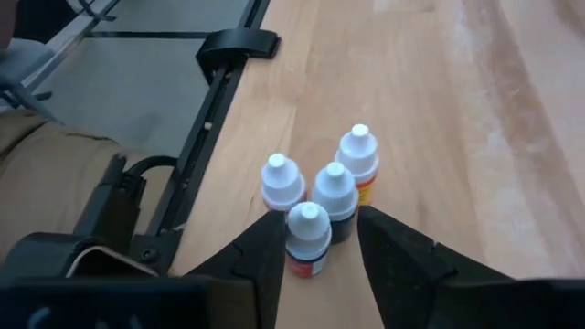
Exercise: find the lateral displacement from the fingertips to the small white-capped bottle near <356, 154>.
0.5 inches right.
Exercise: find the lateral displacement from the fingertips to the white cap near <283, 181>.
0.6 inches left.
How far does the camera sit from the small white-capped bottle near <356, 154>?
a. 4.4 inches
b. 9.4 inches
a
